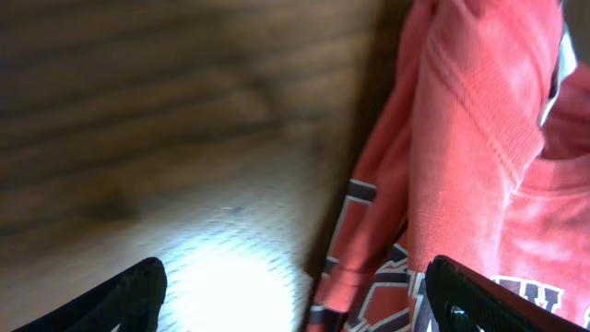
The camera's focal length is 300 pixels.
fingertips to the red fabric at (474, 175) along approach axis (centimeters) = 3.8
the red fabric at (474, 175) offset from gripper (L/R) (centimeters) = right by 7.4
